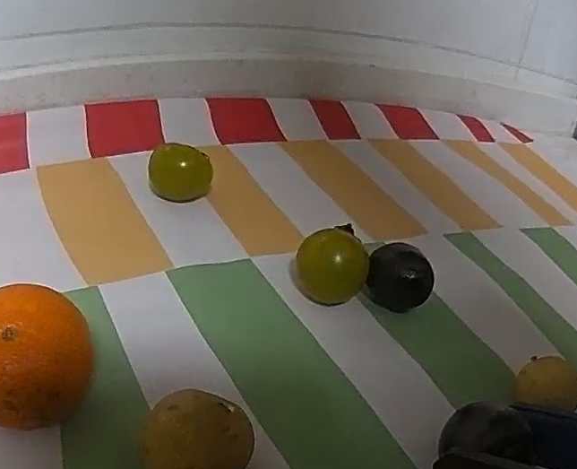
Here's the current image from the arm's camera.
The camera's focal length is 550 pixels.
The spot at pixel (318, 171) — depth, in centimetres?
about 31.0 centimetres

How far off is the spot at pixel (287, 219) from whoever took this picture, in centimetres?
about 25.8 centimetres

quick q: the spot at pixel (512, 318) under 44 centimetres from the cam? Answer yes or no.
yes

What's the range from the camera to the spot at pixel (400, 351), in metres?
about 0.196 metres

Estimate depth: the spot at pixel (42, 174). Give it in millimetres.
about 259 millimetres

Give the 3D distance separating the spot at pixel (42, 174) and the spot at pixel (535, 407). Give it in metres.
about 0.240 metres

